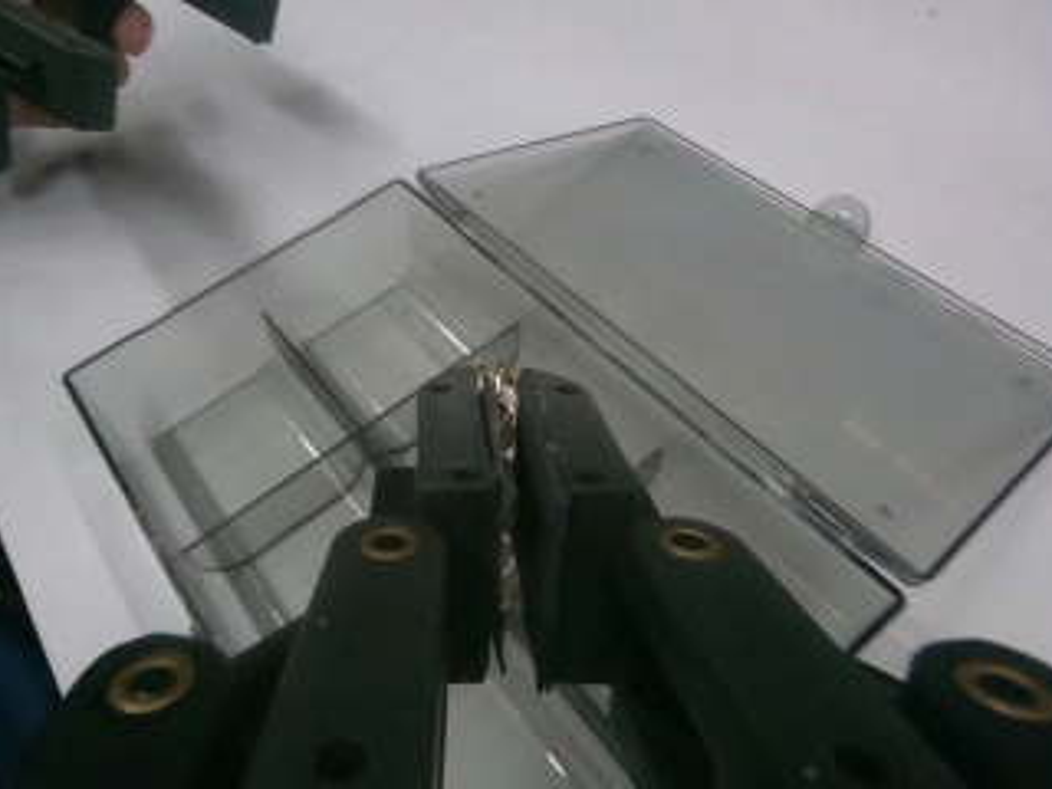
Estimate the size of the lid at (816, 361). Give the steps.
Real span: about 21.2 cm
Edge pixels: (493, 156), (1012, 486)
Span in the image = sqrt((1012 - 493)^2 + (486 - 156)^2) = 615 px
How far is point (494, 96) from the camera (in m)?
0.324
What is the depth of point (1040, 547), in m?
0.190
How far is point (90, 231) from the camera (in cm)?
30.3
